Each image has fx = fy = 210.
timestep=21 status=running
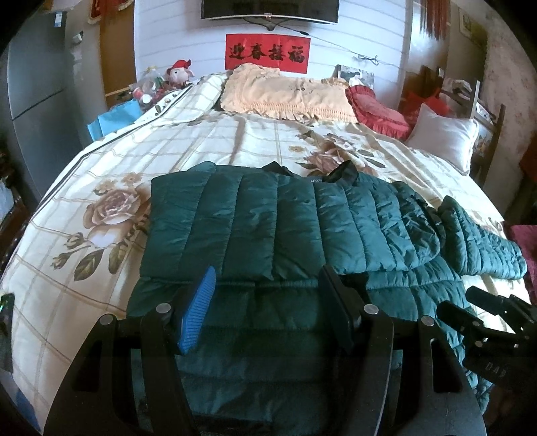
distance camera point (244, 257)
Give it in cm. 19.6 centimeters
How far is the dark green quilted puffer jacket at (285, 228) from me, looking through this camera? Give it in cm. 21.7 centimeters
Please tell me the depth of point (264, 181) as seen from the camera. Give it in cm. 26.9 centimeters
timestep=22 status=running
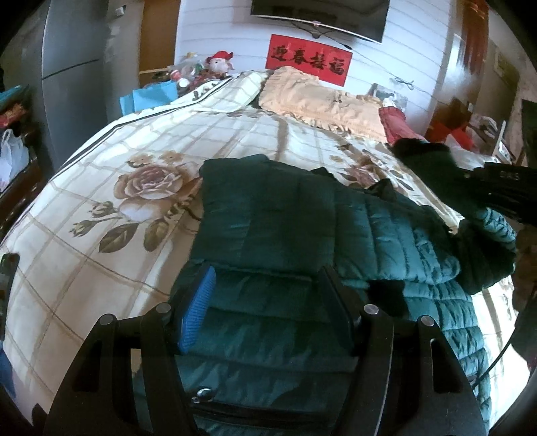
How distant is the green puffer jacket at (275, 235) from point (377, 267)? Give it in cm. 11.7 centimeters
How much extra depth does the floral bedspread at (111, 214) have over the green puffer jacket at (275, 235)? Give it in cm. 4.3 centimeters
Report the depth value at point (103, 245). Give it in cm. 21.5 centimeters
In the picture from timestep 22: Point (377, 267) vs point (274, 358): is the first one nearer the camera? No
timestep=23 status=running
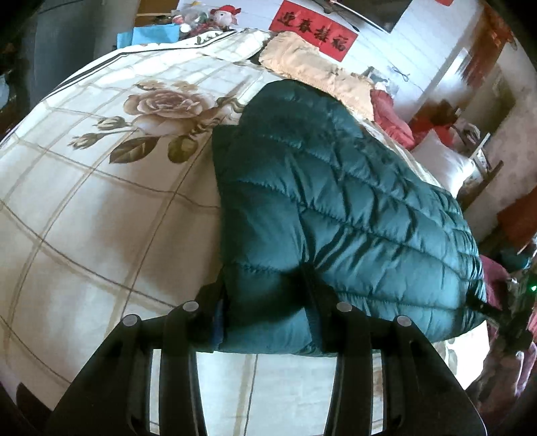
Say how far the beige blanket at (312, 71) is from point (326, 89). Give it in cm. 11.5 centimeters
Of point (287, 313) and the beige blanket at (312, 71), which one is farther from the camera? The beige blanket at (312, 71)
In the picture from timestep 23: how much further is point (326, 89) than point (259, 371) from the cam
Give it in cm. 69.0 centimeters
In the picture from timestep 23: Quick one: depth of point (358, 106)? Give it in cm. 84.5 centimeters
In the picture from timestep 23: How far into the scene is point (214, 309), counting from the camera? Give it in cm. 7.6 centimeters
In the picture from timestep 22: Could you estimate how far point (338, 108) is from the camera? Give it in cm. 83.5 centimeters
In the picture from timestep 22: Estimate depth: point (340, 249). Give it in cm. 20.7 centimeters
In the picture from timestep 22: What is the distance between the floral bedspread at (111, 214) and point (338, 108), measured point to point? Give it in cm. 97.3 centimeters
